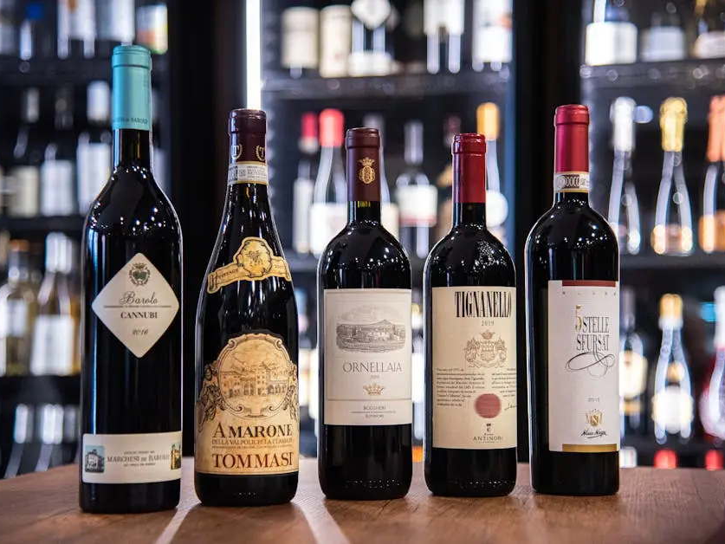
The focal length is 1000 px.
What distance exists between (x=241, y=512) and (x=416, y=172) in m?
1.65

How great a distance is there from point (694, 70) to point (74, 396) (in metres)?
1.51

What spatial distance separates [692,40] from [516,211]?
70cm

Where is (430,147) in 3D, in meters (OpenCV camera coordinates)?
(0.16, -0.29, 2.35)

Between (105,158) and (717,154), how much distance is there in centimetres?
138

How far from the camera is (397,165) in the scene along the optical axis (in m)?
2.35

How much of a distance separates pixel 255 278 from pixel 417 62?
5.30 ft

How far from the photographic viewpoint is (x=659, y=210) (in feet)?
7.48

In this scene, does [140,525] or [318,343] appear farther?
[318,343]

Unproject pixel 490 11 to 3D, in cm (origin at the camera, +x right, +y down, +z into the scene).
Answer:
(28, -57, 221)

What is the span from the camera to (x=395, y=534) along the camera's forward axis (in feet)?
2.12

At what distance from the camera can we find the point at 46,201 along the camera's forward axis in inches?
90.0

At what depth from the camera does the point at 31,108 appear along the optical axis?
2.37 metres

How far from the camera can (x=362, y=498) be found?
808 mm

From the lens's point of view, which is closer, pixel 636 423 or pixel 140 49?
pixel 140 49

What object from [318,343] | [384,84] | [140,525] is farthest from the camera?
[384,84]

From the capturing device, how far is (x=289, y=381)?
0.79m

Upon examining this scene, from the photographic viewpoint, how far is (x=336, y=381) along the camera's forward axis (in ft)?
2.66

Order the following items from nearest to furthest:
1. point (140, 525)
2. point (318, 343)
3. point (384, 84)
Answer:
point (140, 525)
point (318, 343)
point (384, 84)

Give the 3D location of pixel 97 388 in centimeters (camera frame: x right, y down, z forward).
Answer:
(-20, 9, 74)

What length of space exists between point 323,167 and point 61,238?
64 cm

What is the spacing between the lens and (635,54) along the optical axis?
85.4 inches
